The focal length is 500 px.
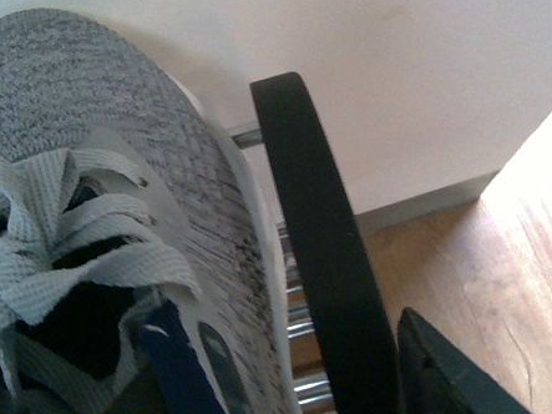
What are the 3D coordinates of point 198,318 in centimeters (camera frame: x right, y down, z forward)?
(-1.4, 2.1, 9.3)

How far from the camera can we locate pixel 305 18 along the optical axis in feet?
0.695

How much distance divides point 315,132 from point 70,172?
0.190 feet

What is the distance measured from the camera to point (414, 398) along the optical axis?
0.090 m

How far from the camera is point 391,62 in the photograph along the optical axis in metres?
0.265

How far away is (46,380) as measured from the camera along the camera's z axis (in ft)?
0.331

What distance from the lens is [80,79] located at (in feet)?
0.515

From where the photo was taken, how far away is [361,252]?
0.104 m

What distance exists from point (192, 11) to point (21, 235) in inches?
5.00

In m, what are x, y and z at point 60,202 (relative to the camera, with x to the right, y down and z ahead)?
(-0.046, -0.001, 0.104)

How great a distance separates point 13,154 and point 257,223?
0.250 ft

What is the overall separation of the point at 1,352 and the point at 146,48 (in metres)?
0.139

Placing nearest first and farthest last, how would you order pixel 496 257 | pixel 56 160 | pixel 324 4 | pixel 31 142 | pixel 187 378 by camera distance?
pixel 187 378, pixel 56 160, pixel 31 142, pixel 324 4, pixel 496 257

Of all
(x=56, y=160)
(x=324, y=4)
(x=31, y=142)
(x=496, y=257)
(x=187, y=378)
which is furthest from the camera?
(x=496, y=257)

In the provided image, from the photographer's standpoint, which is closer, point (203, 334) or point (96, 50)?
point (203, 334)

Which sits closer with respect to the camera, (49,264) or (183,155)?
(49,264)

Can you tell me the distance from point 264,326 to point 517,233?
613 mm

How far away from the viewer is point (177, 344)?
0.255 feet

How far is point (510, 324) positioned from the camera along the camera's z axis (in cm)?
62.6

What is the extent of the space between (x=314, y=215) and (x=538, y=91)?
32.8cm

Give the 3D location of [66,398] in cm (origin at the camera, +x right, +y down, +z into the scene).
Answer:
(-4.4, 4.0, 10.2)

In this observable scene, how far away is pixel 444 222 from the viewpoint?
2.191 feet

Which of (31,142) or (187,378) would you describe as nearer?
(187,378)
